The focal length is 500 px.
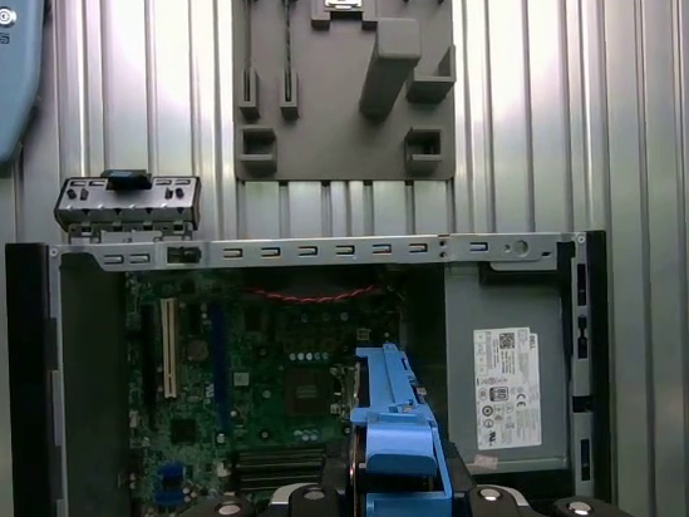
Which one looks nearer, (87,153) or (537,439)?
(537,439)

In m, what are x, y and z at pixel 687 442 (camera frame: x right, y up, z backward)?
(0.349, -0.187, -0.483)

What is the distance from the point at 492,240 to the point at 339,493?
0.724 ft

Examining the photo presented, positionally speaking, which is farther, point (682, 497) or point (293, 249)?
point (682, 497)

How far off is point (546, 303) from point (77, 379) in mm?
305

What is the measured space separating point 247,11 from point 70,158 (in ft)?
0.692

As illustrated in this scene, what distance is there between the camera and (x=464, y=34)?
19.04 inches

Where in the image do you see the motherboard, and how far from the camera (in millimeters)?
[265, 389], 445 millimeters

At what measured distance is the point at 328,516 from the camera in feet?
0.325

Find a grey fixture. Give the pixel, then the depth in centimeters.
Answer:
[340, 74], 46.6 centimeters

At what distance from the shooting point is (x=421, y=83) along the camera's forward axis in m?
0.435

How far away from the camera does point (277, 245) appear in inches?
11.60

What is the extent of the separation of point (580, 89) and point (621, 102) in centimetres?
4.5

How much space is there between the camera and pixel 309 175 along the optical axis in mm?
466

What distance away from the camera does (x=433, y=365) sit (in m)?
0.354

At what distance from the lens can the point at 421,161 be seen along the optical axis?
433 millimetres

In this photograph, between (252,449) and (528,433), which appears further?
(252,449)

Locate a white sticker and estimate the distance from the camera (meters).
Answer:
(508,389), 0.314 meters

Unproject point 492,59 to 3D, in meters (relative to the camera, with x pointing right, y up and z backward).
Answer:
(0.146, 0.196, -0.484)

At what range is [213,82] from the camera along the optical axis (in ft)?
1.547
